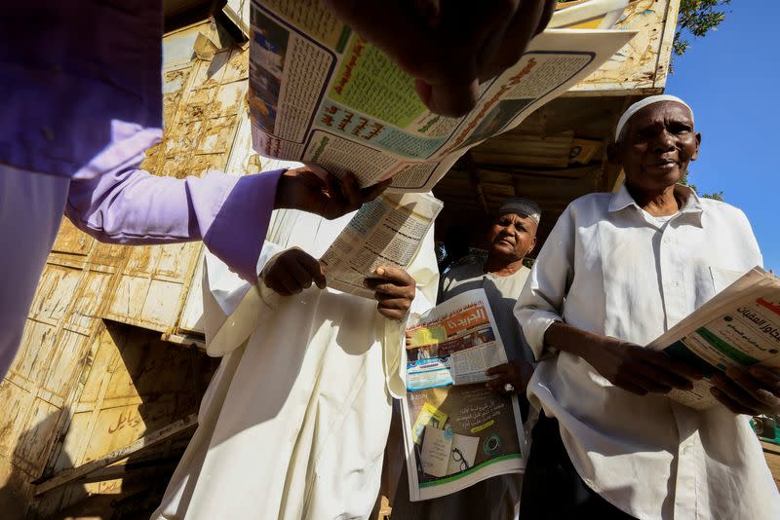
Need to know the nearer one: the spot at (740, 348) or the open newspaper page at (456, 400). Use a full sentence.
Between the open newspaper page at (456, 400) and the spot at (740, 348), the nearer to the camera turns out to be the spot at (740, 348).
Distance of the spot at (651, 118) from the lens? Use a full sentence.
Looking through the camera, the spot at (651, 118) is about 104.3 cm away.
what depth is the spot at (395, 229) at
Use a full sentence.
From the lens, the spot at (395, 229) is about 83.9 cm away.
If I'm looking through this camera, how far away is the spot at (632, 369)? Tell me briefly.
The spot at (632, 369) sits 75.5 cm from the camera.
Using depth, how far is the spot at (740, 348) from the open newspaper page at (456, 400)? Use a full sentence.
The straight-line distance between the spot at (740, 348) and the open newspaper page at (456, 400) is 67.3 cm.
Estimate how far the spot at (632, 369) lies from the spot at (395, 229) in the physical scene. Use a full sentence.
The actual distance between the spot at (395, 229) and the spot at (632, 369) is close to 46.6 cm.
